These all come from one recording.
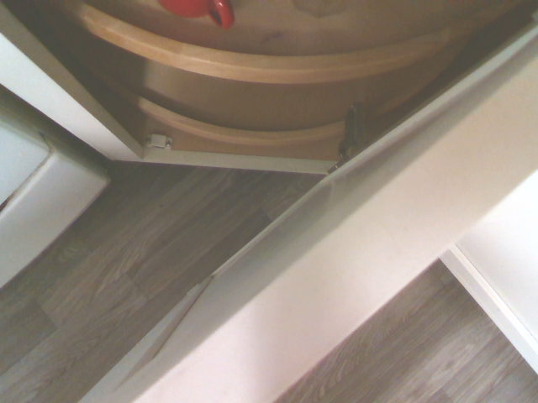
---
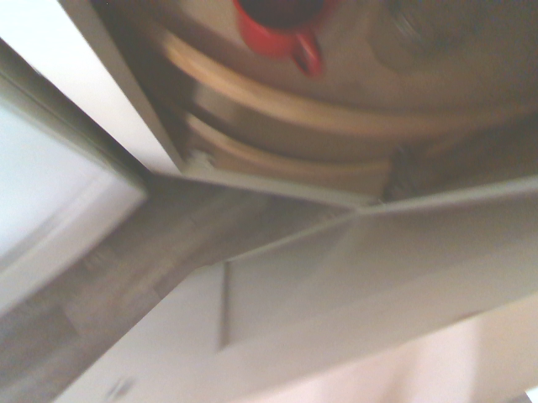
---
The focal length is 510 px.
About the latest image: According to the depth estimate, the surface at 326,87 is 48.6 cm from the camera.
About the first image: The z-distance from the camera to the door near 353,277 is 11.1 cm.
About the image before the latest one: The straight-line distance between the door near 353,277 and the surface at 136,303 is 83.7 cm.
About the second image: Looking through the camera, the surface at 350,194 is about 85.6 cm away.
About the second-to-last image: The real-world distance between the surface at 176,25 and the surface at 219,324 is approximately 42.4 cm.
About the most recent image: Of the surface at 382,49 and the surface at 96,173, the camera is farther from the surface at 96,173.
